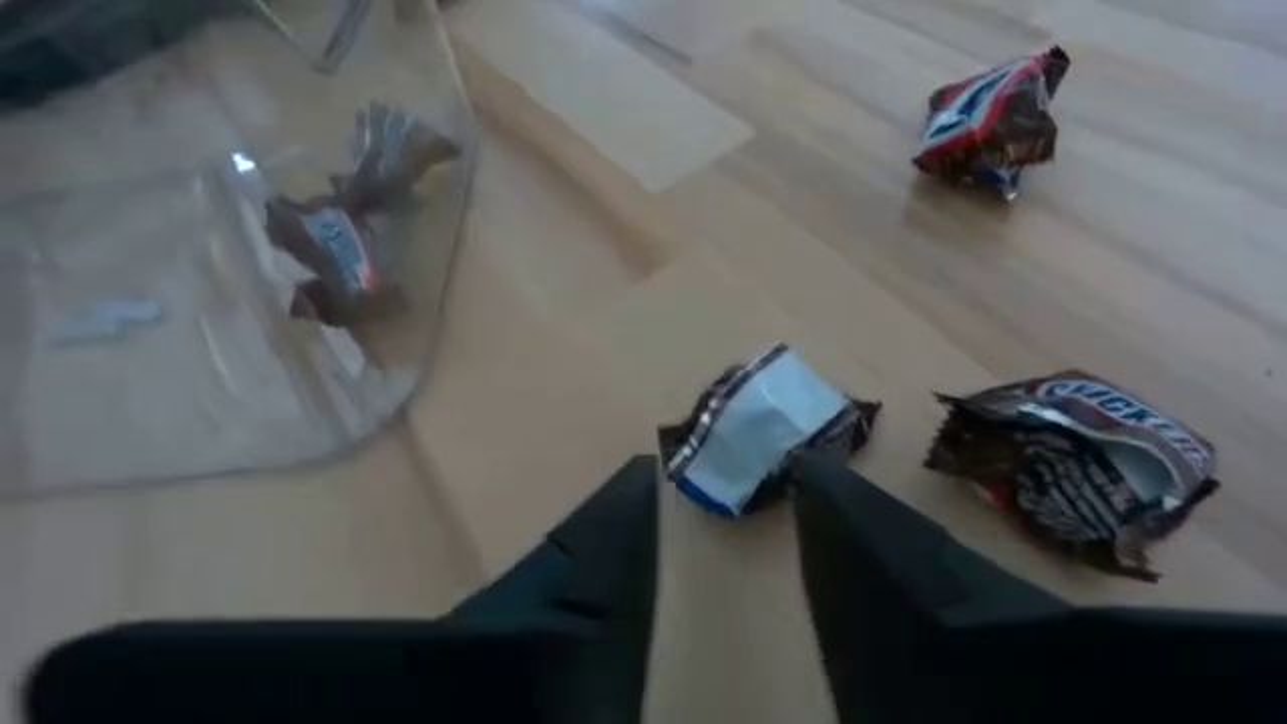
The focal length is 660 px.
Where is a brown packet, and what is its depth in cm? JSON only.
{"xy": [1092, 465], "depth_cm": 10.3}
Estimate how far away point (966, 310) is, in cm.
15.3
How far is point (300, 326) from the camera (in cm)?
19.3
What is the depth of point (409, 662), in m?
0.04
